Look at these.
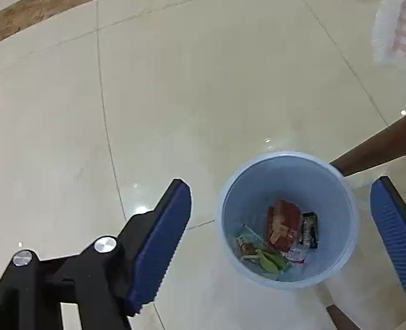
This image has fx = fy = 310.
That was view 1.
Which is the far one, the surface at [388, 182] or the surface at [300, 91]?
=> surface at [300, 91]
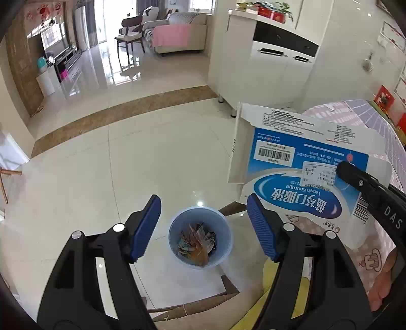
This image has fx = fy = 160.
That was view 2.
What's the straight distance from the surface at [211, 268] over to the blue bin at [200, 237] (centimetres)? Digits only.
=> 18.7
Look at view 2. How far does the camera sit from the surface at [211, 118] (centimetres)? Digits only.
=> 126.5
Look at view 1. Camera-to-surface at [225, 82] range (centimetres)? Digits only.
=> 89.6
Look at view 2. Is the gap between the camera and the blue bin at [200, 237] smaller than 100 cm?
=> Yes
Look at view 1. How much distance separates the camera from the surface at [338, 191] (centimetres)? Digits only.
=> 52.6
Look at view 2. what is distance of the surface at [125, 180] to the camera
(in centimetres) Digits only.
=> 85.9
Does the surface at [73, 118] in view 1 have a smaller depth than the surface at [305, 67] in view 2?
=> Yes
